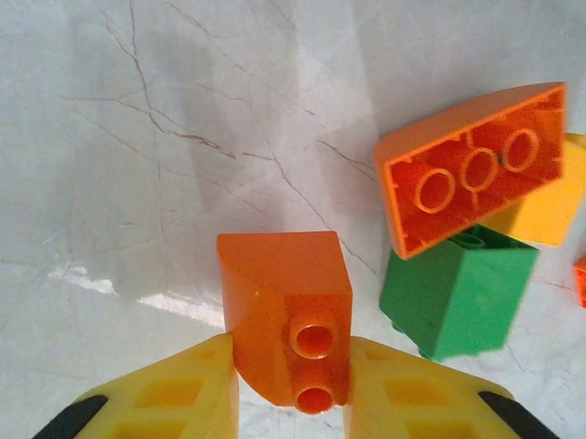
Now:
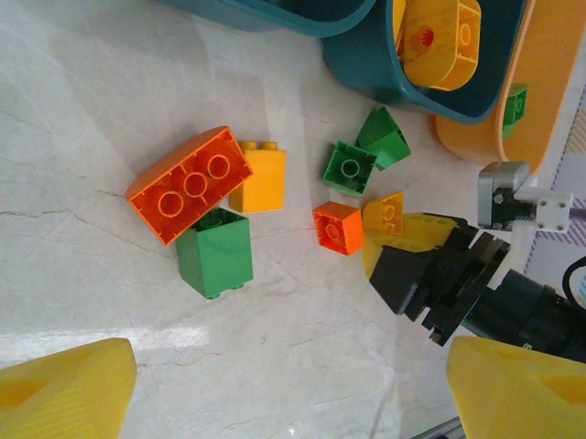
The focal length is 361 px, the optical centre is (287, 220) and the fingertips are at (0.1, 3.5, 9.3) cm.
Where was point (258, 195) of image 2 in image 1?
[536, 215]
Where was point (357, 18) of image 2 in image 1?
out of view
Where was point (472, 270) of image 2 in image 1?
out of view
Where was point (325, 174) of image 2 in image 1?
out of view
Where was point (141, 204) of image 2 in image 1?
[400, 177]
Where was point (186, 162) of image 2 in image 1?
[480, 127]
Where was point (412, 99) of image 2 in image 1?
out of view
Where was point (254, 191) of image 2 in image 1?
[534, 208]
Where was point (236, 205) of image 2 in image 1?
[500, 222]
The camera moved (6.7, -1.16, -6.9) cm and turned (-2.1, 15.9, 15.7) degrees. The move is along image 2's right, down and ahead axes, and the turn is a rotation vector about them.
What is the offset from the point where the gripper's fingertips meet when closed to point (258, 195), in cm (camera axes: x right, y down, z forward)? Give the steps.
Same point in image 1: (536, 215)
Lens distortion: small
Without the rotation = (536, 215) rotated by (2.1, -15.9, -15.7) degrees = (400, 157)
Shift in x = 400 - 258 = 142 px
Pixels from centre = 400 - 287 = 113 px
Depth = (focal length · move right - pixels from centre · move ahead) / shift = (361 · 6.7 - 113 · (-6.9)) / 142 = (2418.7 - (-779.7)) / 142 = 3198.4 / 142 = 22.5 cm
Right of the camera = (x - centre x) · depth / focal length = (258 - 287) · 22.5 / 361 = -1.8 cm
Down from the camera = (y - centre y) · depth / focal length = (195 - 220) · 22.5 / 361 = -1.6 cm
From the fingertips = (right, down, depth) - fingertips = (-1.8, -1.6, 22.5) - (0.1, 3.5, 9.3) = (-1.9, -5.1, 13.2) cm
Would closing now pinch that exact spot? no
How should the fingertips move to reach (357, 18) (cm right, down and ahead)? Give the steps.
Same point in image 1: out of view, so can't triangulate
Estimated depth ≈ 17.1 cm
Right of the camera = (x - centre x) · depth / focal length = (357 - 287) · 17.1 / 361 = 3.3 cm
Down from the camera = (y - centre y) · depth / focal length = (18 - 220) · 17.1 / 361 = -9.6 cm
From the fingertips = (right, down, depth) - fingertips = (3.3, -9.6, 17.1) - (0.1, 3.5, 9.3) = (3.2, -13.1, 7.8) cm
Would closing now pinch that exact spot? no
